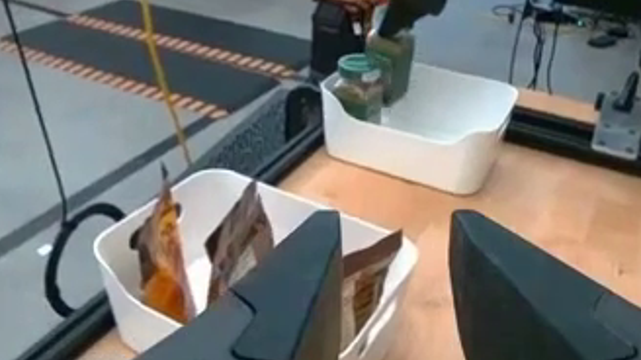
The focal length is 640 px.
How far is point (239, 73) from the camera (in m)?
3.082
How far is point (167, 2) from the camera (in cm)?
401.1
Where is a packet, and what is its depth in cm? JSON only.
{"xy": [239, 241], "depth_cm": 38.5}
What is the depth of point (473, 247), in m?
0.089
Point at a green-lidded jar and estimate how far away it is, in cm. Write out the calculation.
Location: (356, 89)
Opposite edges: (357, 53), (357, 118)
Apparent span = 118 - 53 = 65 px
Real span ≈ 6.9 cm
Depth = focal length * real span / apparent span = 640 * 6.9 / 65 = 67.9 cm
